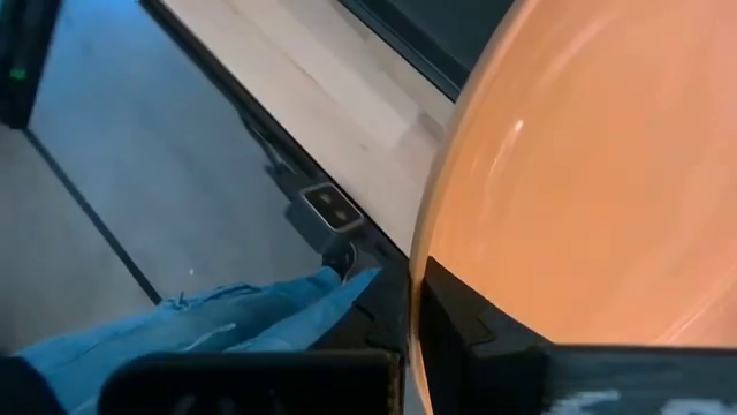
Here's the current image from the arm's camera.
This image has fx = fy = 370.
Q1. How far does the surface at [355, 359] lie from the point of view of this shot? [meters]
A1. 0.035 m.

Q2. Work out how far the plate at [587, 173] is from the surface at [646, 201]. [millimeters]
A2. 32 mm.

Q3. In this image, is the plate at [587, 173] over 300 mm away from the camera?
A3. No.

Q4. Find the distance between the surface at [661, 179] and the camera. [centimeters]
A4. 13.7 cm.

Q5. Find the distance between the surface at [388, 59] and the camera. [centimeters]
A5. 28.3 cm.

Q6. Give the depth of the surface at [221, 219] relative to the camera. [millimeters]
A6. 1249 mm.

